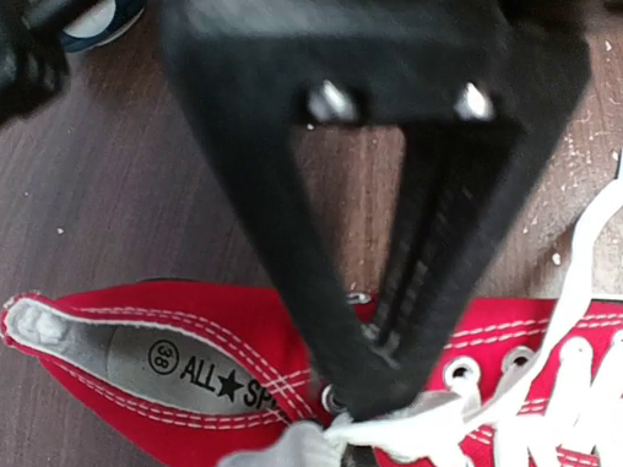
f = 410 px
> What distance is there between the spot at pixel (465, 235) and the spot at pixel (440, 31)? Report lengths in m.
0.032 meters
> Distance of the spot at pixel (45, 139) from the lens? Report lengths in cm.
23.8 centimeters
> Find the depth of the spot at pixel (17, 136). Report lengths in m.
0.251 meters
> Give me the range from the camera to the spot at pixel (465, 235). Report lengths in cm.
6.2 centimeters
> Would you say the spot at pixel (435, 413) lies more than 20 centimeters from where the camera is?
nope
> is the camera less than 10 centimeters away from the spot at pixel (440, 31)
yep
